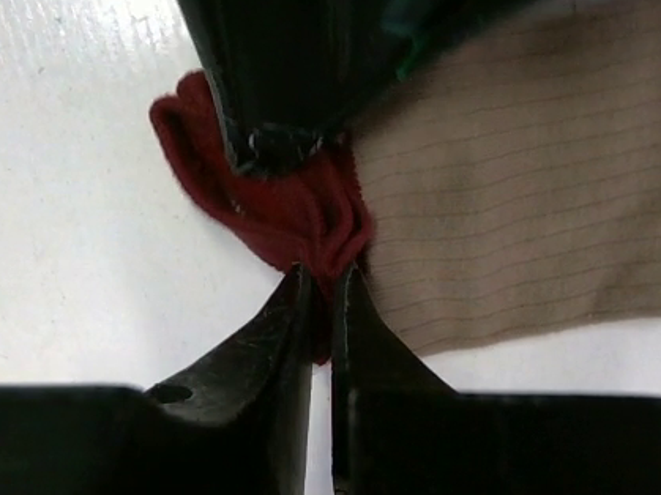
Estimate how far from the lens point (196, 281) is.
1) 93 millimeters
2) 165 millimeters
2
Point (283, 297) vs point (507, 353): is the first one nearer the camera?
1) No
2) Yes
2
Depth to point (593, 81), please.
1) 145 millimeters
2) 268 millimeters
1
